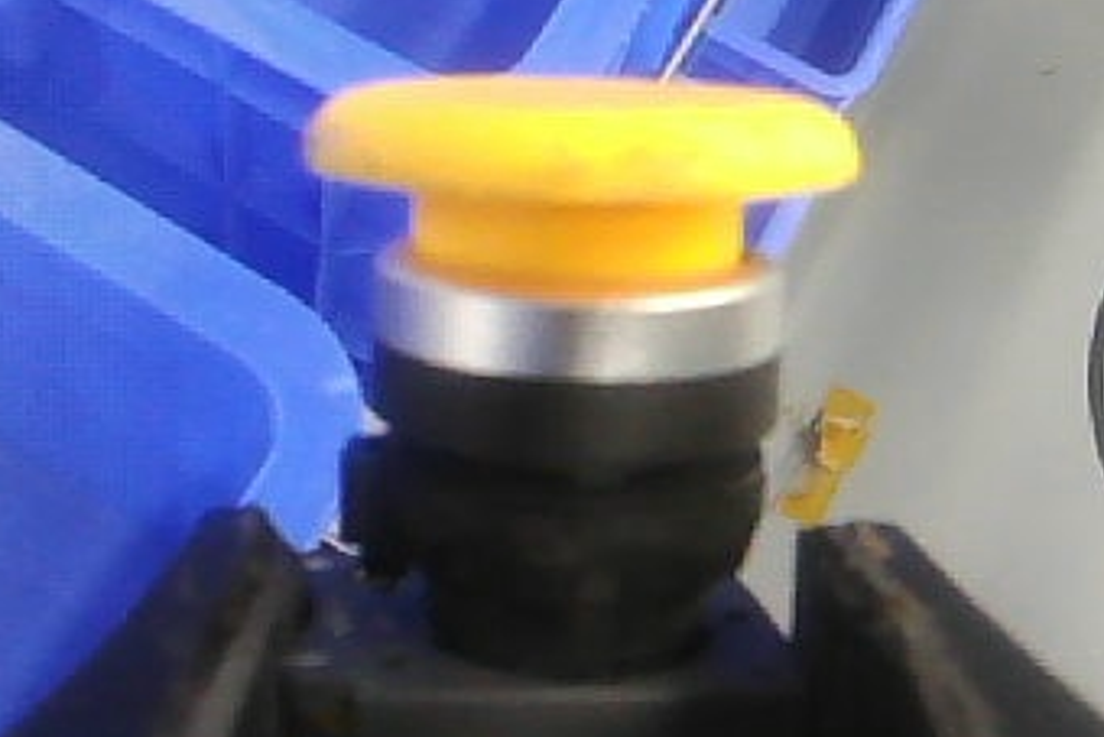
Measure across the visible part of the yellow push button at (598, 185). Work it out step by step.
True span ≈ 3.4 cm
Edges: (365, 185), (849, 185)
Apparent span = 849 - 365 = 484 px
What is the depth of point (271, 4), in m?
0.30
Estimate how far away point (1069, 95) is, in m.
1.54
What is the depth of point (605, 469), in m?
0.11
